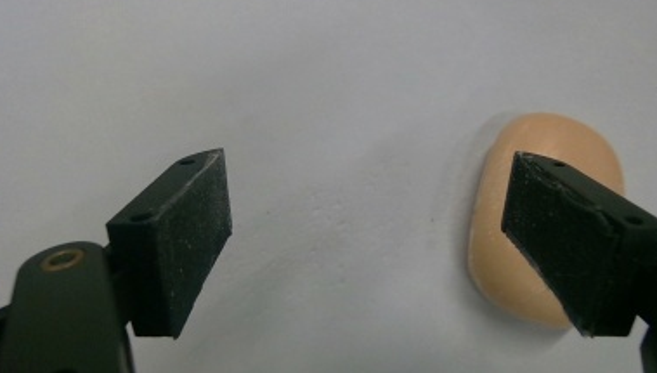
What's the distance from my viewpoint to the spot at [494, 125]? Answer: 18.4 cm
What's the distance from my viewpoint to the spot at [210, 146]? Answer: 17.2 cm
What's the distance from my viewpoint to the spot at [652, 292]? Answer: 6.7 cm
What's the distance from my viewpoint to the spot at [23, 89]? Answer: 17.8 cm
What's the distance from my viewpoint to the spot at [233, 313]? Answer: 14.7 cm
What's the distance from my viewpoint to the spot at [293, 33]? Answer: 19.8 cm
